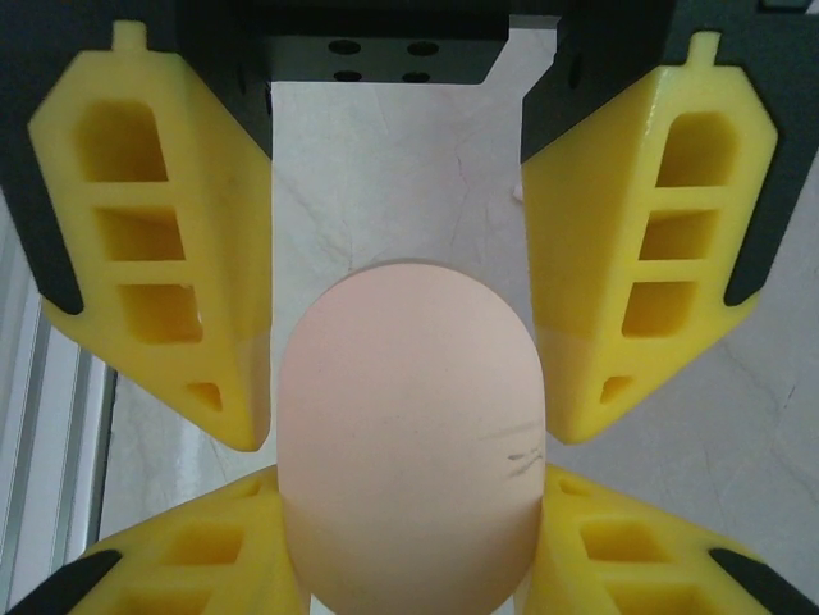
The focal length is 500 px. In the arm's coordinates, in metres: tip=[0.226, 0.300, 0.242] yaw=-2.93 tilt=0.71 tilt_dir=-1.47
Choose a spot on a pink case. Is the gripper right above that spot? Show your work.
Pink case: pixel (407, 513)
Spot straight below the gripper: (411, 499)
Error right in the picture ≈ -0.002 m
Error up in the picture ≈ 0.000 m
Picture right, in the arm's axes = (cos(yaw), sin(yaw)) = (cos(-2.93), sin(-2.93)) = (-0.978, -0.210)
Picture up, in the arm's axes = (-sin(yaw), cos(yaw)) = (0.210, -0.978)
Move = error right × picture right + error up × picture up = -0.002 × (-0.978, -0.210) + 0.000 × (0.210, -0.978) = (0.002, 0.000) m
Goal = tip + move = (0.226, 0.300) + (0.002, 0.000) = (0.228, 0.300) m
Distance to move = √(0.002² + 0.000²) = 0.002 m
Lined up (within 0.02 m)? 0.002 < 0.02, so yes
